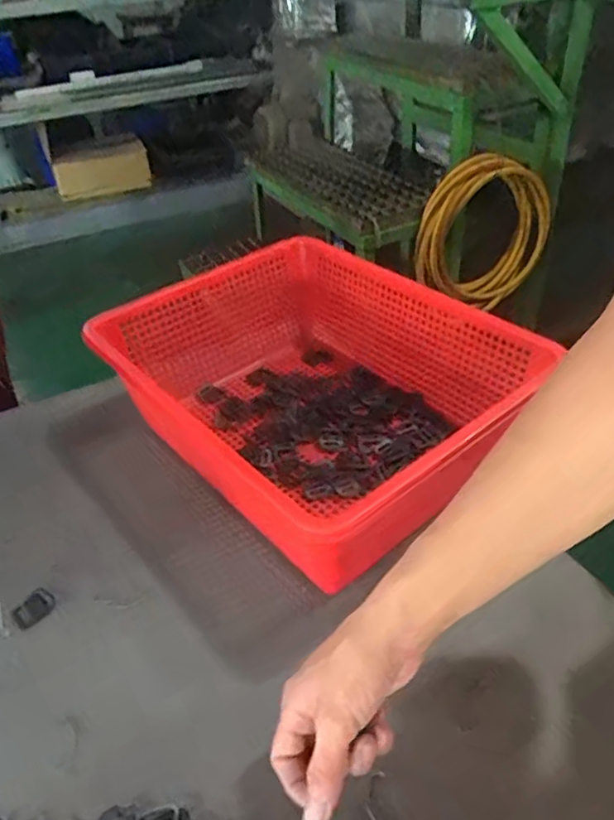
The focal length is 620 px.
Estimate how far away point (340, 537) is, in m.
0.552
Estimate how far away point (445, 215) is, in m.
1.414
